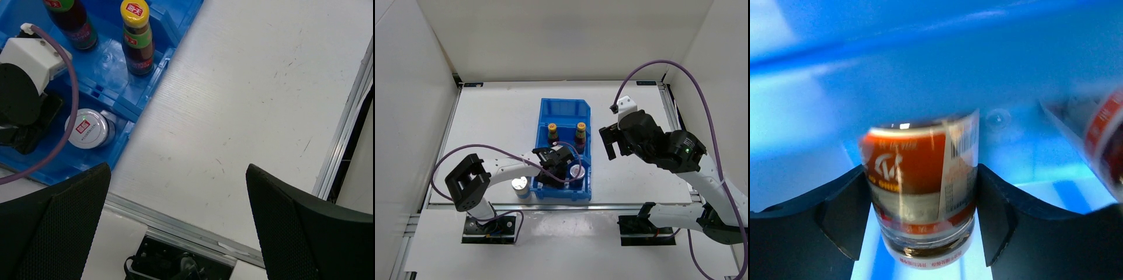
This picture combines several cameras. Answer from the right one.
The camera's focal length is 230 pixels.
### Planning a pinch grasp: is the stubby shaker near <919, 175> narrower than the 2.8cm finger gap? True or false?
false

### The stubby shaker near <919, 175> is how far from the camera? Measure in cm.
9.8

